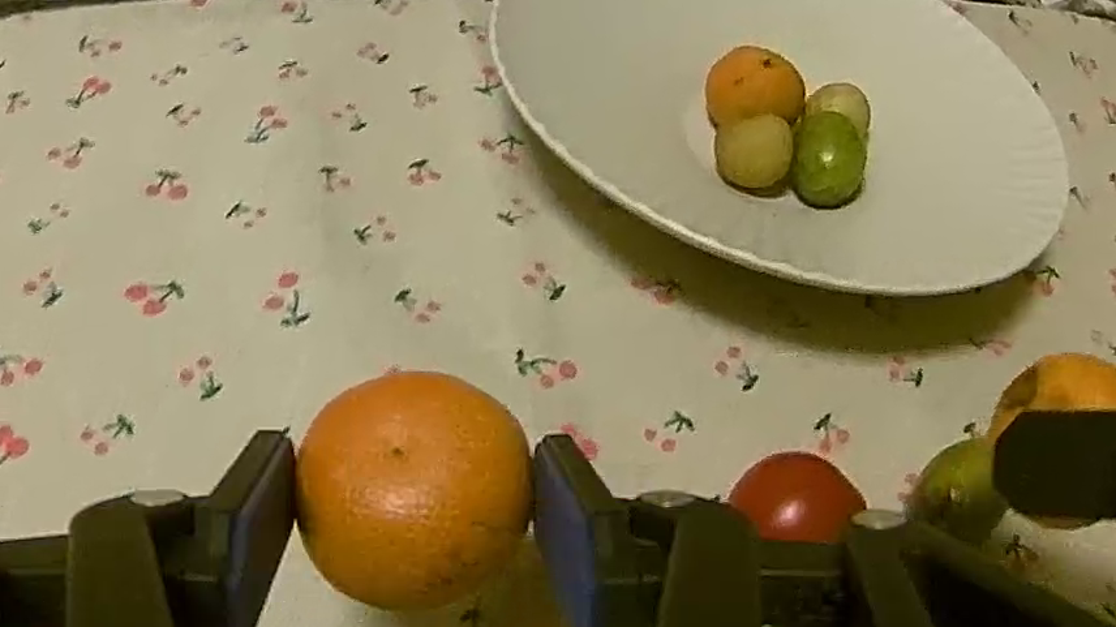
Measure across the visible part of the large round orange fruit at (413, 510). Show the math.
Physical size ≈ 3.7 cm
Edges: (413, 373), (413, 609)
Apparent size = 609 - 373 = 236 px
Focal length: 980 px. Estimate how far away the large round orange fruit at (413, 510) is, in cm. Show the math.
Depth = focal length · physical size / apparent size = 980 · 3.7 / 236 = 15.4 cm
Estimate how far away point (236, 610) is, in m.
0.10
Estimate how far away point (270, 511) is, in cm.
13.0
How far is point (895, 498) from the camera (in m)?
0.24
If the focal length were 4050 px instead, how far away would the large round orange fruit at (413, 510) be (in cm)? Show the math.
Depth = focal length · physical size / apparent size = 4050 · 3.7 / 236 = 63.5 cm
